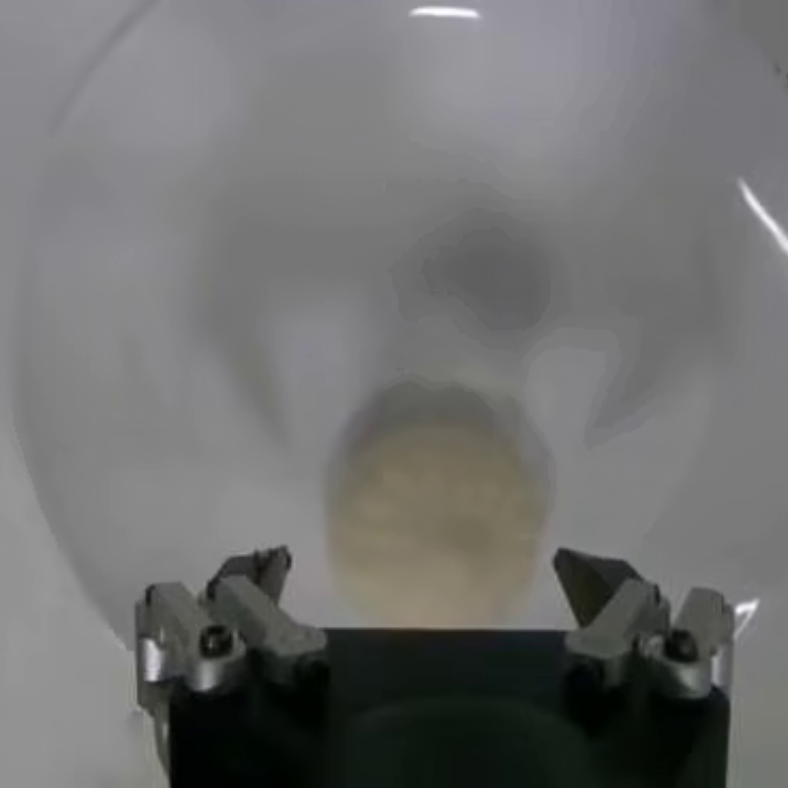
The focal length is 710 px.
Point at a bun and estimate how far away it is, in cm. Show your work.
Pixel: (435, 514)
Opposite edges: (330, 525), (542, 525)
Size in pixels = 542 - 330 = 212 px
Actual size ≈ 8.5 cm
Depth = focal length * actual size / size in pixels = 710 * 8.5 / 212 = 28.5 cm
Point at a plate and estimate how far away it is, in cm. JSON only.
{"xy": [168, 322], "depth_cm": 27.0}
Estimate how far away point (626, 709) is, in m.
0.141
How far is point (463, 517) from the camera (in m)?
0.282
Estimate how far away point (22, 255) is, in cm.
26.8
